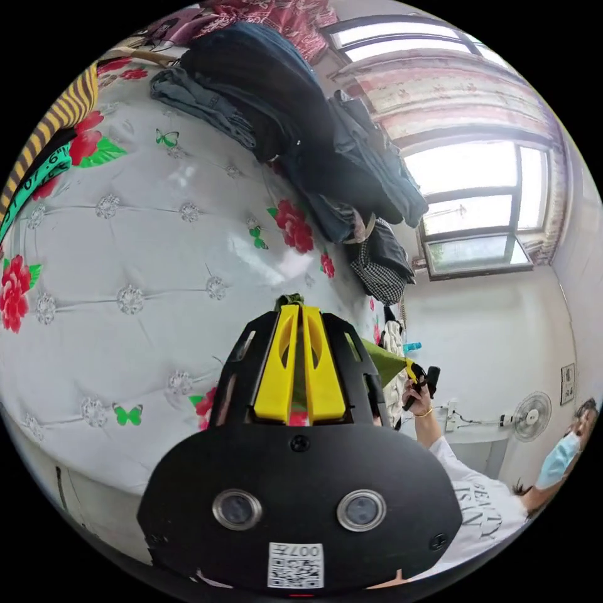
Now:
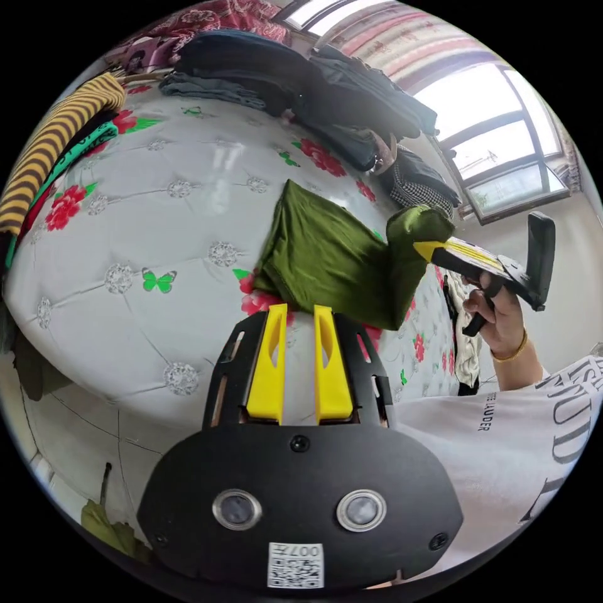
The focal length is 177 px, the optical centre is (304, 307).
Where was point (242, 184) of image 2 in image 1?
[200, 289]
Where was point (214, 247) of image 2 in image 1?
[172, 376]
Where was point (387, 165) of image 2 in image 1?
[356, 241]
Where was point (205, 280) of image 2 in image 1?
[168, 408]
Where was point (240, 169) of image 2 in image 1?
[200, 262]
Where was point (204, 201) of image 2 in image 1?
[158, 318]
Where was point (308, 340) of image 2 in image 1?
hidden
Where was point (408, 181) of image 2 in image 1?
[372, 262]
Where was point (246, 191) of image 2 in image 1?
[203, 298]
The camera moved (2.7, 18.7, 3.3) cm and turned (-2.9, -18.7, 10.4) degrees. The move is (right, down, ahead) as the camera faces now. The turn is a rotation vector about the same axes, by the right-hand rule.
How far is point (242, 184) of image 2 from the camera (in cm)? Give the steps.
Match in image 1: (200, 289)
Lens distortion: too large to triangulate
Depth ≈ 24.6 cm
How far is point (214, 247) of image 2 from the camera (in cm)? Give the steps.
Match in image 1: (172, 376)
Lens distortion: too large to triangulate
Depth ≈ 20.8 cm
